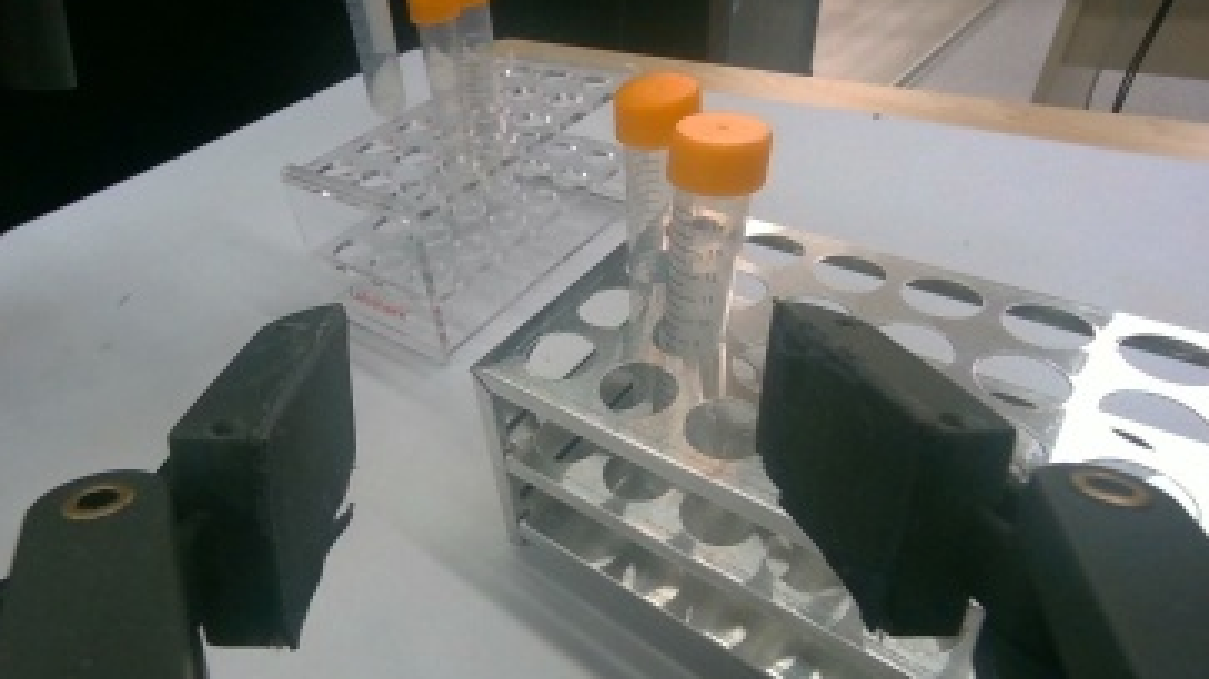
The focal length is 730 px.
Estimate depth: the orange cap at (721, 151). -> 14.6 centimeters
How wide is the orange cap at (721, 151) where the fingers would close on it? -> 1.9 centimeters
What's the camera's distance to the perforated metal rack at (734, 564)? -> 16.9 centimeters
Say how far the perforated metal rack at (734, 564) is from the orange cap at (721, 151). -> 9.3 centimeters
